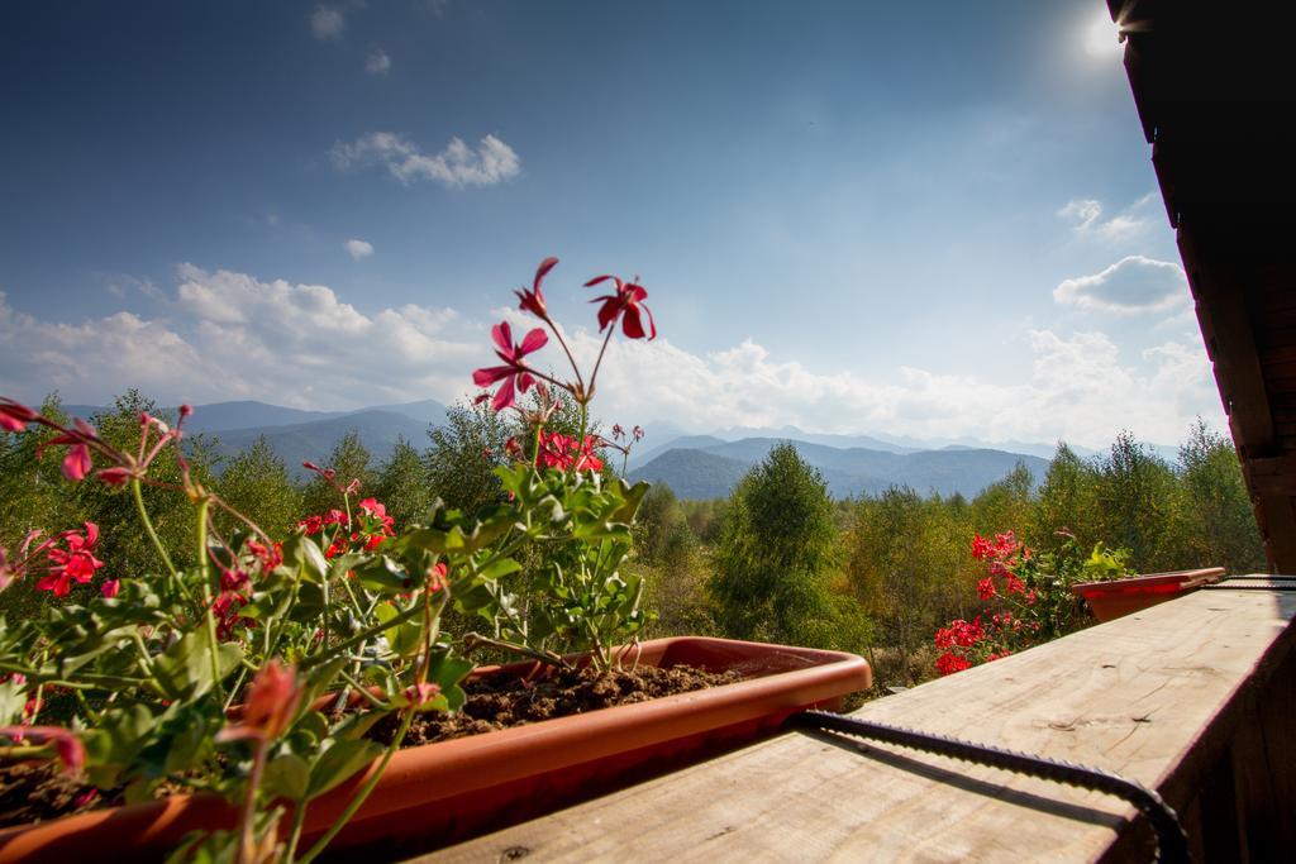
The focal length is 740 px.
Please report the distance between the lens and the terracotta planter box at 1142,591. Roughly 130.2 cm.
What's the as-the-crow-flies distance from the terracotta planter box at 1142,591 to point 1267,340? It comes to 46.3 cm.
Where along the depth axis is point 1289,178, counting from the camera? The camera is 106.5 cm from point 1289,178.
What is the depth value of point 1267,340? I'd say 120.8 cm.
